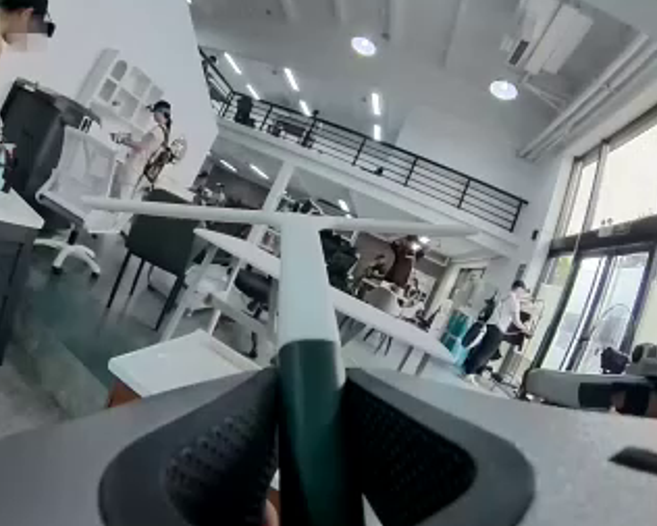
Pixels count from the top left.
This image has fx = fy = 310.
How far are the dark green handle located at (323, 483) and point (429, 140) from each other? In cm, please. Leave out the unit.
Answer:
724.6
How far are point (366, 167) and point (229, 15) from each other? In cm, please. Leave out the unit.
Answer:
541.9
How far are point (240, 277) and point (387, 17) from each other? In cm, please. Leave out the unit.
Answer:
627.0
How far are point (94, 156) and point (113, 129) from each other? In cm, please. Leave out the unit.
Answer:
218.2
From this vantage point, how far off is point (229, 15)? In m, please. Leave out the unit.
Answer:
6.310
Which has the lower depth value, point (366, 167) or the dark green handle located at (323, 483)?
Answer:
dark green handle located at (323, 483)
